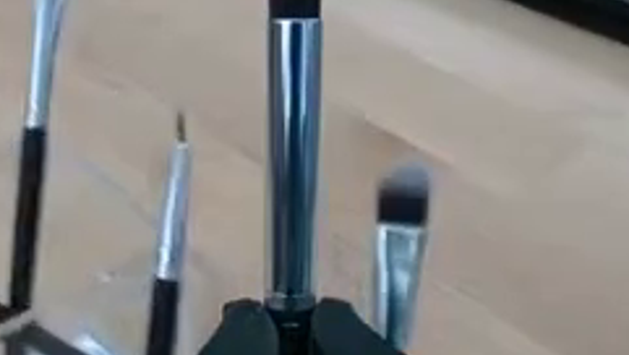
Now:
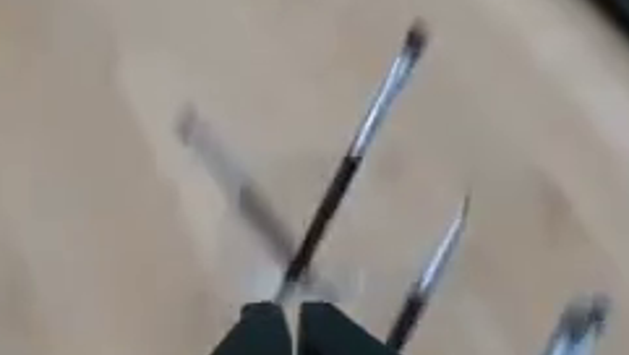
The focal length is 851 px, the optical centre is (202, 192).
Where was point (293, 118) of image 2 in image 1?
hidden
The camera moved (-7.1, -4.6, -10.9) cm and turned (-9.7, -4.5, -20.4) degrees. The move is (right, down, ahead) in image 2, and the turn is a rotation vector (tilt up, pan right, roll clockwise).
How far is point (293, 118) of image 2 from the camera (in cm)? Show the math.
In image 1: hidden, so can't triangulate
Depth ≈ 44.3 cm
